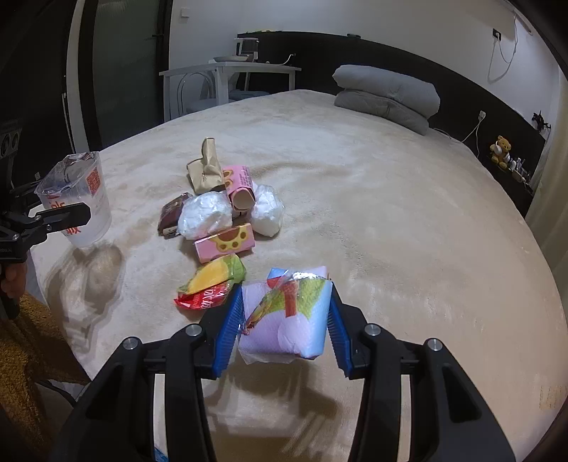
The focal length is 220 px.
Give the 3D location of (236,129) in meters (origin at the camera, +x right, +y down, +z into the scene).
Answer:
(-0.128, -0.304, 0.562)

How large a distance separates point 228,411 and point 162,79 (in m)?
1.780

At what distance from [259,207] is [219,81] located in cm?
105.7

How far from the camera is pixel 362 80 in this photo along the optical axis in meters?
0.998

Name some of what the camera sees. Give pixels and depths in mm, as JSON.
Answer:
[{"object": "brown paper bag", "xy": [206, 167], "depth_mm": 294}, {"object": "pink carton", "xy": [240, 187], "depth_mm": 231}, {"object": "beige bed cover", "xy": [391, 199], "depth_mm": 345}, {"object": "pink box", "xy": [225, 243], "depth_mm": 211}]

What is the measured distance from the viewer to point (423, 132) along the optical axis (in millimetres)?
1004

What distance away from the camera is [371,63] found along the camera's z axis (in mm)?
1188

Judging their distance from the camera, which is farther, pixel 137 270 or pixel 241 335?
pixel 137 270

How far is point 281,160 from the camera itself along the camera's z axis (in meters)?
0.387

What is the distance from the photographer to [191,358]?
62 mm

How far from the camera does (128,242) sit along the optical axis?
22.8cm

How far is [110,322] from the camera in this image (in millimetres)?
166

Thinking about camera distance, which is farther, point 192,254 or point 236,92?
point 236,92

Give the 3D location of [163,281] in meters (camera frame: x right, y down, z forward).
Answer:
(-0.123, 0.048, 0.201)

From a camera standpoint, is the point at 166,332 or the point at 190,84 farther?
the point at 190,84

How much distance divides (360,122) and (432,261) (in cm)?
79.1

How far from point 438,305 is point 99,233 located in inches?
14.51

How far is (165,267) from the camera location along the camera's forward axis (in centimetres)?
21.2
